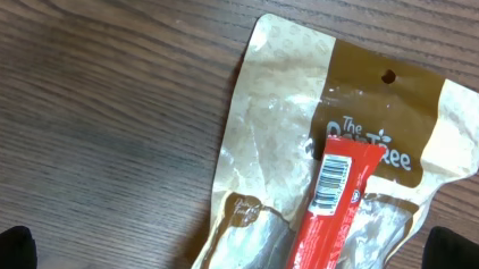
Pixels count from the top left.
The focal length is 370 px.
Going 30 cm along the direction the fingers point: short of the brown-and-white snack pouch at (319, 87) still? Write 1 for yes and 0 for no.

0

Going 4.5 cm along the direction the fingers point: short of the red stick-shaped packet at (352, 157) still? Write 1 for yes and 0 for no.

1

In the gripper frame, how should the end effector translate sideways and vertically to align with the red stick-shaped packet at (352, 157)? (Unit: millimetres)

Move 67 mm right and 30 mm down.

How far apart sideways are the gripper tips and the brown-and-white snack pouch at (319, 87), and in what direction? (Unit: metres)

Something like 0.052 m right.

